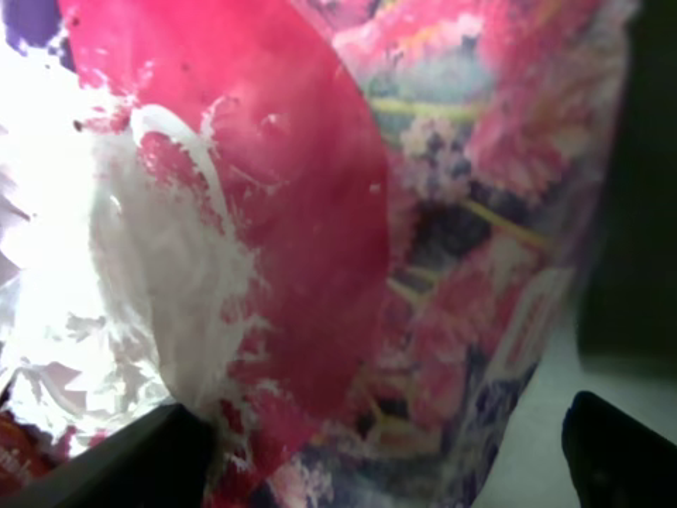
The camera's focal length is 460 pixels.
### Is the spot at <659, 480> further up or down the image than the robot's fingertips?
down

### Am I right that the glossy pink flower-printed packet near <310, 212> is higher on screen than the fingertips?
yes

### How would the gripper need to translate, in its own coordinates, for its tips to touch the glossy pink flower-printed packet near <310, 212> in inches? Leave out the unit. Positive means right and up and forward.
[-0.3, +2.1, -0.8]

